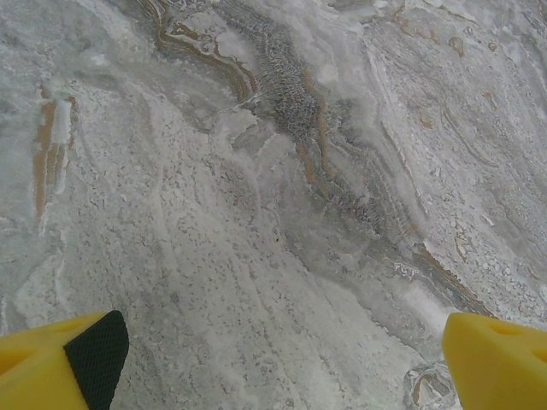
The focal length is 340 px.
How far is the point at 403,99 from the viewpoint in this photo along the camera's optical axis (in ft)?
0.652

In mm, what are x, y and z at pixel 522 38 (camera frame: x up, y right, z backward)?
(127, 187, -253)

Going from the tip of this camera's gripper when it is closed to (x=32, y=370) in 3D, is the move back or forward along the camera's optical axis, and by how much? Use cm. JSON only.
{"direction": "back", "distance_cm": 3.1}

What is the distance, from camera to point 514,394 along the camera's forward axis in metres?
0.066

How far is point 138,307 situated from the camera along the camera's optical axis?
12.8 centimetres

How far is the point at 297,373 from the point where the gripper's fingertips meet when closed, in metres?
0.058

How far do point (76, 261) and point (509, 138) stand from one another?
25.5 cm

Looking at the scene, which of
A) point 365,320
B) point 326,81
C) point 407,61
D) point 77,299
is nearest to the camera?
point 77,299

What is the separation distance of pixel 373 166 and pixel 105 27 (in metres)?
0.147

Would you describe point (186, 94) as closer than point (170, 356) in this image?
No

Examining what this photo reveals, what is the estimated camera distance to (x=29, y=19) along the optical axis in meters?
0.146

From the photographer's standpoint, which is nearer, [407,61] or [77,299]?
[77,299]

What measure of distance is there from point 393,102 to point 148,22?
0.138 meters

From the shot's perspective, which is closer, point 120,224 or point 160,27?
point 120,224

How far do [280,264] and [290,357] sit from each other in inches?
1.53

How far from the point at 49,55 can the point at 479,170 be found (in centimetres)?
23.2

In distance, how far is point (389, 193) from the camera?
0.177 meters

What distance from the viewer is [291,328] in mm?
143

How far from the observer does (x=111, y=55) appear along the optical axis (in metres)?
0.152

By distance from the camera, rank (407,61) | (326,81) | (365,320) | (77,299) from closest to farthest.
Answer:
(77,299) < (365,320) < (326,81) < (407,61)

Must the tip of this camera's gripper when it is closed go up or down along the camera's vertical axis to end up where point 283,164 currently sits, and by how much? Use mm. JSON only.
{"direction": "up", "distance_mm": 55}

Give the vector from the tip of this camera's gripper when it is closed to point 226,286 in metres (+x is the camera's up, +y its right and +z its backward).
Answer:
(0.001, -0.022, -0.047)

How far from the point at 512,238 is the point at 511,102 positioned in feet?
0.328

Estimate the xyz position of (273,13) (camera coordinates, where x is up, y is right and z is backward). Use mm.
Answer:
(108, -3, -187)

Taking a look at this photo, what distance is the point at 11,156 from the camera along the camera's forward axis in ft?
0.423

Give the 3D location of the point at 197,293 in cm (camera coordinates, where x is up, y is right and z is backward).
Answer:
(-3.6, -3.2, -13.6)

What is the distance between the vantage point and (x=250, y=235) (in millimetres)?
149
